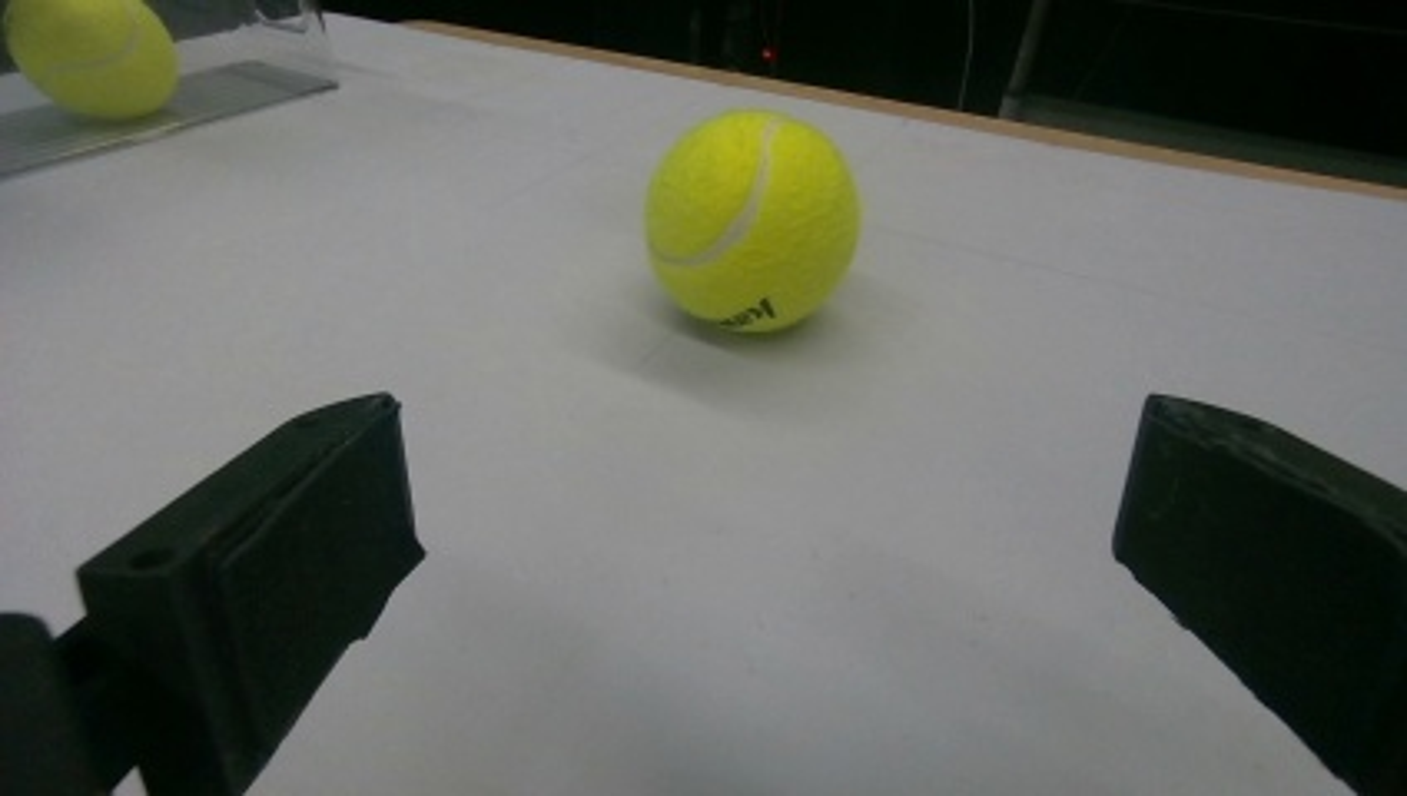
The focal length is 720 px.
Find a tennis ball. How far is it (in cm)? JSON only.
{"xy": [754, 200], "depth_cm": 19.3}
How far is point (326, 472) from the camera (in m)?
0.07
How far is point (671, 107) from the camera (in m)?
0.42
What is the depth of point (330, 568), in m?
0.07
